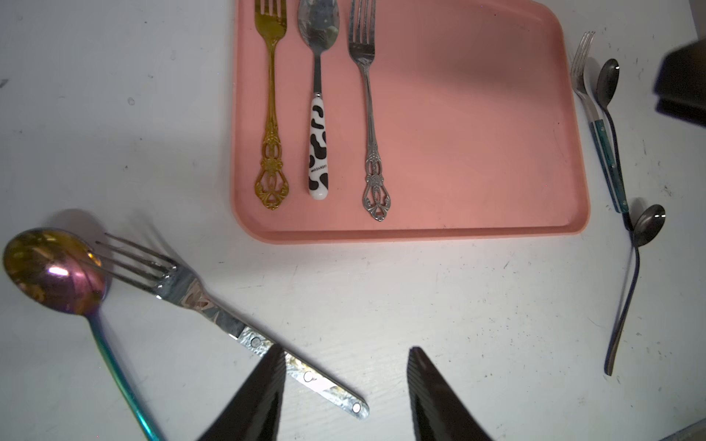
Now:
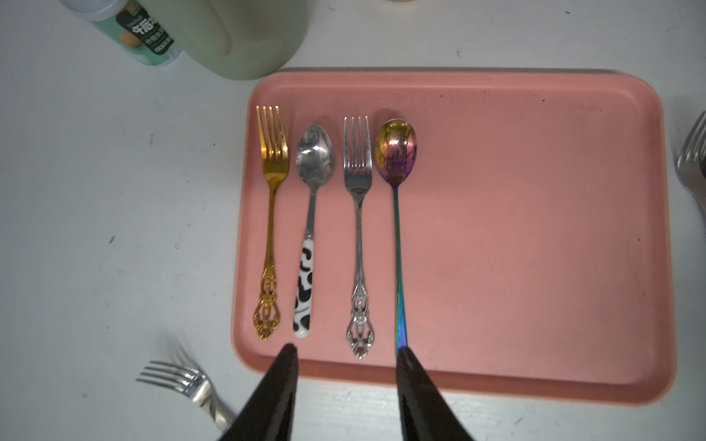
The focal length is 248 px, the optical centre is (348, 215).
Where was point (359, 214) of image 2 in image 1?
[366, 80]
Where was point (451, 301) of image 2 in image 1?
[450, 167]
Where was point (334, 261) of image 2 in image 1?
[344, 128]
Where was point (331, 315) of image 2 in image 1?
[345, 182]
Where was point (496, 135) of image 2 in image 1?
[468, 33]
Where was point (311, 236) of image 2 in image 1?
[320, 96]
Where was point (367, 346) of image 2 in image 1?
[385, 209]
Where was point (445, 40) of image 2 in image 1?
out of view
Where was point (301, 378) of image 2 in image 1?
[317, 252]
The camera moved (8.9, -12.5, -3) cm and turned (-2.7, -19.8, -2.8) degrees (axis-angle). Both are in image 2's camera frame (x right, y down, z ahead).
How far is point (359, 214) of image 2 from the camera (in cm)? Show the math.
Match in image 1: (366, 80)
Lens distortion: small, but non-square pixels can throw off triangulation
Estimated depth ≈ 23.8 cm
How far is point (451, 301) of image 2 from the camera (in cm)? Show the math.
Match in image 1: (450, 167)
Lens distortion: small
With the camera's turn undone = (450, 167) rotated by (2.7, 19.8, 2.8) degrees = (578, 150)
Parallax in y = 150 − 301 = -151 px
Pixels from centre = 150 − 215 = -65 px
Depth = (focal length × move down − pixels from centre × move ahead) ÷ parallax = (248 × (-12.5) − (-65) × (-3)) ÷ (-151) = (-3100 − 195) ÷ (-151) = -3295 ÷ (-151) = 21.8 cm
